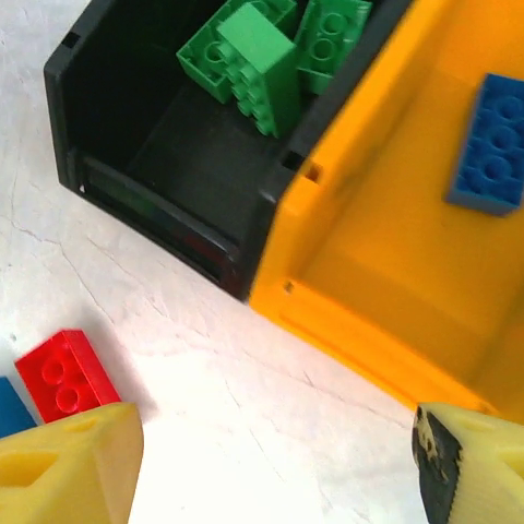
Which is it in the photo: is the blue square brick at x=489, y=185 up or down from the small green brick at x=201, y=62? down
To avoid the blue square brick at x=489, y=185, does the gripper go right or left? left
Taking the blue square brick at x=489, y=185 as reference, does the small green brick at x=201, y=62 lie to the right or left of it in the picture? left
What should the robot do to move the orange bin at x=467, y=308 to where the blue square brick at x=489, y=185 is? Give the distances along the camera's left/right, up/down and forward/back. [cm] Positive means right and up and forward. (0.5, 6.0, -1.2)
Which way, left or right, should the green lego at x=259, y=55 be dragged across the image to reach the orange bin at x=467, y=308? right
